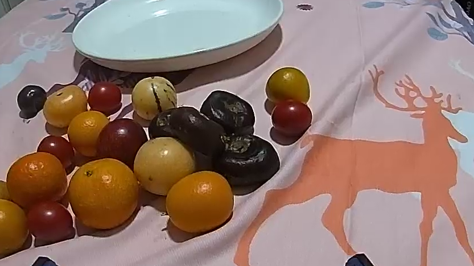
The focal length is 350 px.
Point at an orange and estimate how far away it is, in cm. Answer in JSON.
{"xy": [102, 187], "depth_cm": 20.3}
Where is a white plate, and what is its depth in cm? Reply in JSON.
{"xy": [184, 23], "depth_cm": 42.7}
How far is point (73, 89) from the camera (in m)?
0.304
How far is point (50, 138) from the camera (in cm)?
25.8
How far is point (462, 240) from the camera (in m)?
0.180
